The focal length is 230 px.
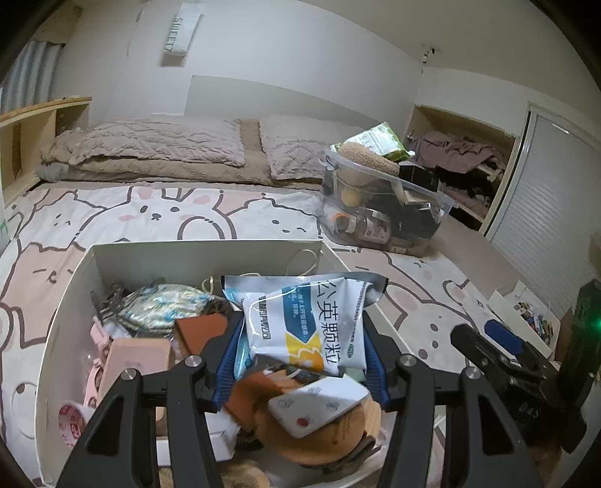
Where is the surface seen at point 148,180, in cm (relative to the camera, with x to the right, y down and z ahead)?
(-49.5, -25.3, 61.6)

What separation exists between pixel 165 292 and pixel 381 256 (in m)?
0.510

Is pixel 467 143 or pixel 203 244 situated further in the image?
pixel 467 143

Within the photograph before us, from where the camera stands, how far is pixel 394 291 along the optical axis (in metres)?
0.454

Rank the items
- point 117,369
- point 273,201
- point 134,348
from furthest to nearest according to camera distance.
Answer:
point 273,201
point 134,348
point 117,369

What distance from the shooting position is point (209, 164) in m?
0.693

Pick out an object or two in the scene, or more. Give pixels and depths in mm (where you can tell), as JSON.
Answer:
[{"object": "white open box", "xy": [68, 300]}, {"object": "white-and-blue medicine sachet", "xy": [308, 323], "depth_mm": 105}, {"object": "clear plastic bin", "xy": [379, 210]}]

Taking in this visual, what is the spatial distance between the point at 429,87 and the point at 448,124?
31.3 centimetres

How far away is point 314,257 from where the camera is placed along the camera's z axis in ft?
1.053

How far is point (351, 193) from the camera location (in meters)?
0.544

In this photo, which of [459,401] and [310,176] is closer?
[459,401]

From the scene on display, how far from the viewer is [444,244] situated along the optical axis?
750 millimetres

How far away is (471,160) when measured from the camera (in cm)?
94.0

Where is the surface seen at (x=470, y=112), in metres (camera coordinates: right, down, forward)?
(0.994, -0.834, 0.846)

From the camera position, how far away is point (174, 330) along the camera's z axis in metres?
0.169

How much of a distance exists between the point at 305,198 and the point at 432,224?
1.315 feet

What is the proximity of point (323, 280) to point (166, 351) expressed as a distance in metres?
0.137

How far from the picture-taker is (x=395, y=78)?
106.1 centimetres
